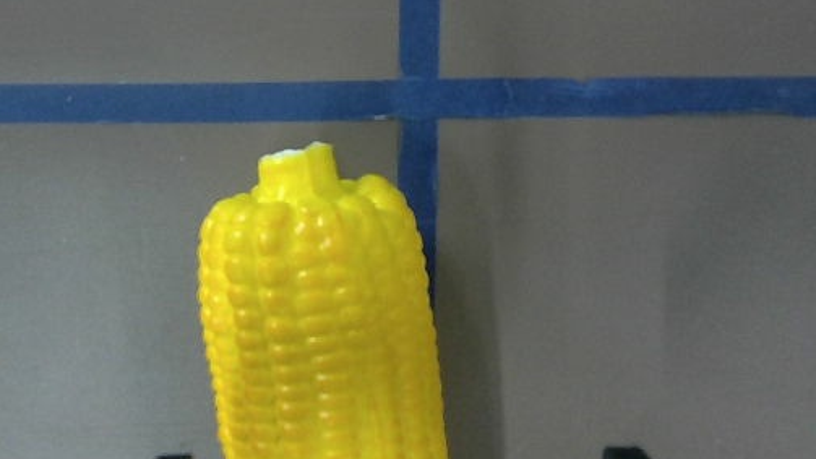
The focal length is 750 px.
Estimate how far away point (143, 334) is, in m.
0.197
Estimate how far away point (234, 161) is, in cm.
19.1
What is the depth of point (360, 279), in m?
0.152
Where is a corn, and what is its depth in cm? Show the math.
Pixel: (320, 333)
Endpoints: (214, 393), (437, 359)
Apparent span = √((437 - 214)² + (393 - 359)²) = 226 px
Physical span ≈ 4.9 cm
Distance = focal length · physical span / apparent span = 750 · 4.9 / 226 = 16.3 cm
